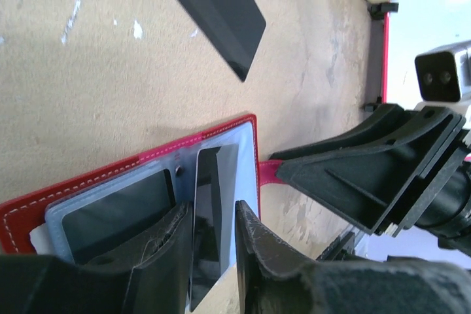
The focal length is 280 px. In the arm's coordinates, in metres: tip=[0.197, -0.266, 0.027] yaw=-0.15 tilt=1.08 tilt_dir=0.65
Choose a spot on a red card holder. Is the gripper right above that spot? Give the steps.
Red card holder: at (19, 215)
Going straight down, the gripper lands at: (201, 204)
Gap right in the image ≈ -0.079 m
Gap up in the image ≈ 0.012 m (measured in the arm's xy plane; from this camera angle, the point appears below the landing spot)
Image right, in the arm's axes = (cos(yaw), sin(yaw)) = (cos(-0.15), sin(-0.15)) = (0.989, -0.149)
Image up, in the arm's axes = (-sin(yaw), cos(yaw)) = (0.149, 0.989)
Move = gap right × image right + gap up × image up = -0.079 × (0.989, -0.149) + 0.012 × (0.149, 0.989) = (-0.076, 0.024) m
New position = tip + move = (0.197, -0.266) + (-0.076, 0.024) = (0.121, -0.242) m
Length of the move = √((-0.076)² + 0.024²) = 0.080 m
Lined up (within 0.02 m)? 0.080 ≥ 0.02, so no
